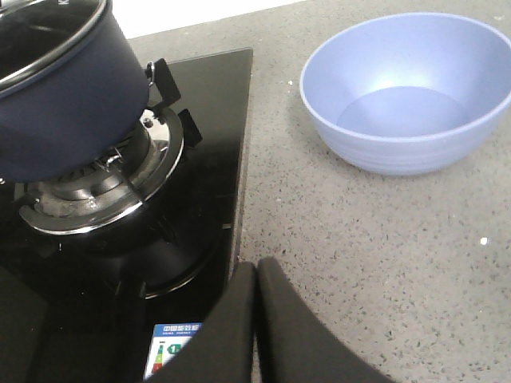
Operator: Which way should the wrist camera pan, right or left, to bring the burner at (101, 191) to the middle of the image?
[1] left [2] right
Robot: [1] left
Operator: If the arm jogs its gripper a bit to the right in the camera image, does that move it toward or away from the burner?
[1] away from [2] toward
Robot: [1] away from
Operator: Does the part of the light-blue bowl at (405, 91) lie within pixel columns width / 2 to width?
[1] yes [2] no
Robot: [1] yes
